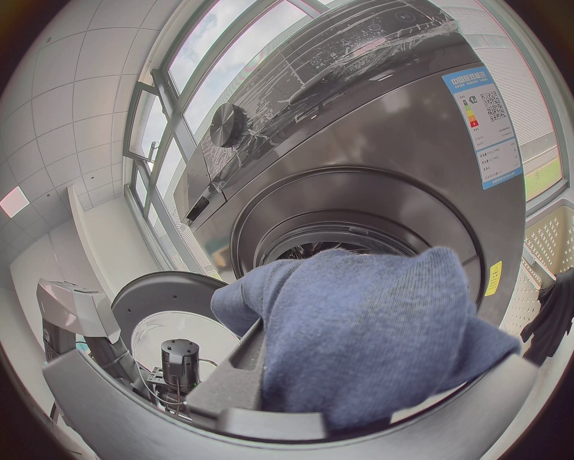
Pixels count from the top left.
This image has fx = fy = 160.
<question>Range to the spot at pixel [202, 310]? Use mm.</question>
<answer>~287 millimeters</answer>
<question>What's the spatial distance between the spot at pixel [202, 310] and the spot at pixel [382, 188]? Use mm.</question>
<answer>~383 millimeters</answer>
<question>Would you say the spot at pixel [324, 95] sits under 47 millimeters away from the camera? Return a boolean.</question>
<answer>False</answer>
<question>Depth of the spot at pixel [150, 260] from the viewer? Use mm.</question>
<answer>~2868 millimeters</answer>
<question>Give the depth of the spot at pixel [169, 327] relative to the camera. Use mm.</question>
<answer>~248 millimeters</answer>
